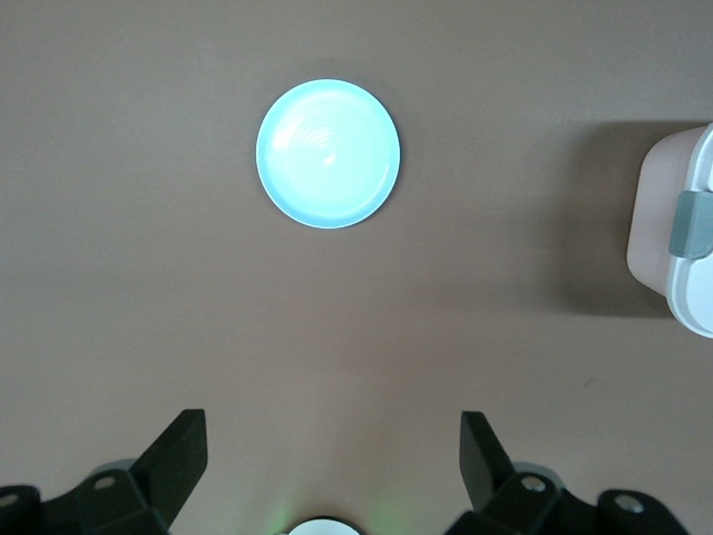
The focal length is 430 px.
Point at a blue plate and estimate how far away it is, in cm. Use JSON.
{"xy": [328, 138], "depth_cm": 55.4}
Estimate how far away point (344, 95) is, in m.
0.537
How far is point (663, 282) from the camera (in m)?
0.470
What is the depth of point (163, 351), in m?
0.646
